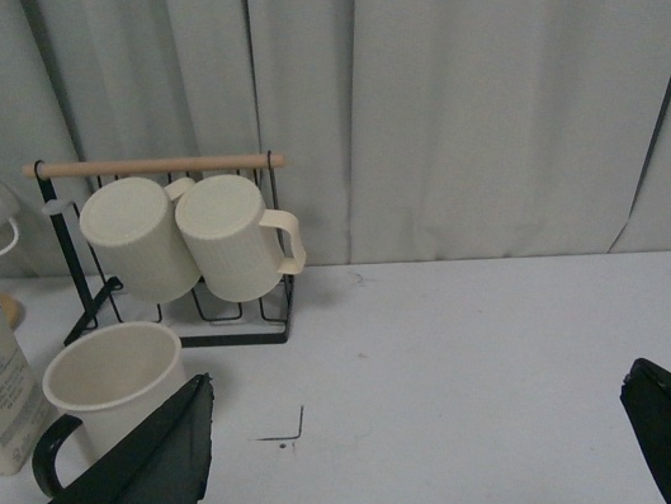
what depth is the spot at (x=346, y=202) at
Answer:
The depth of the spot at (x=346, y=202) is 23.1 inches.
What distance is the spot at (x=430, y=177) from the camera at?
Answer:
From the viewpoint of this photo, the spot at (x=430, y=177) is 22.3 inches away.
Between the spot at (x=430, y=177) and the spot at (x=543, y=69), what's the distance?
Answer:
The actual distance between the spot at (x=430, y=177) and the spot at (x=543, y=69) is close to 6.2 inches.
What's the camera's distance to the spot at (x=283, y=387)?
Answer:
The camera sees the spot at (x=283, y=387) at a depth of 18.3 inches.
